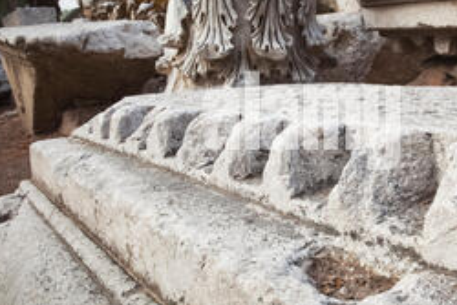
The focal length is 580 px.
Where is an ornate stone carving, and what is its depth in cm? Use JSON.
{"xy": [240, 26], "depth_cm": 193.5}
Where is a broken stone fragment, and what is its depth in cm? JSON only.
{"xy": [74, 64], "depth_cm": 280.3}
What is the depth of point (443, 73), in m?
2.119
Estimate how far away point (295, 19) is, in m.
2.019
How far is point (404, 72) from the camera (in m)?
2.299
